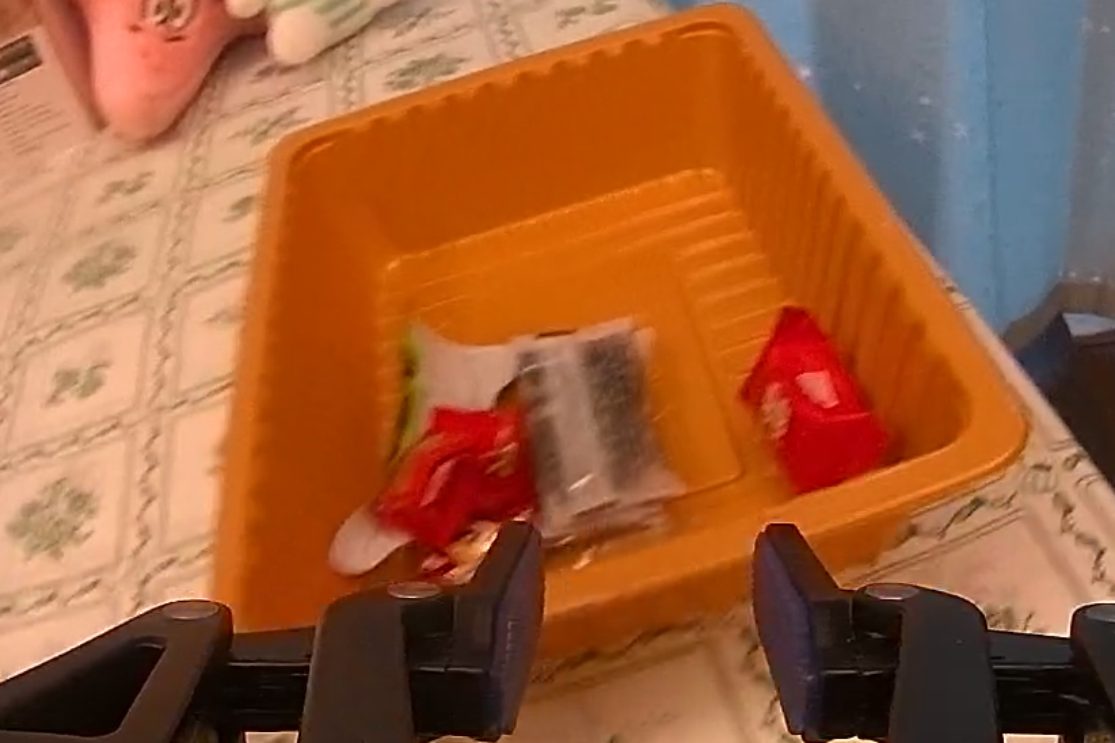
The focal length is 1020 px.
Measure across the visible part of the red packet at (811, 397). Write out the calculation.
Actual size: about 3.2 cm
Opposite edges: (763, 427), (851, 374)
Size in the image = sqrt((851 - 763)^2 + (427 - 374)^2) = 103 px
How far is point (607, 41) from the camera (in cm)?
43.0
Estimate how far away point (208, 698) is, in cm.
7.7
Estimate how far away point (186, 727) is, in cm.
7.0
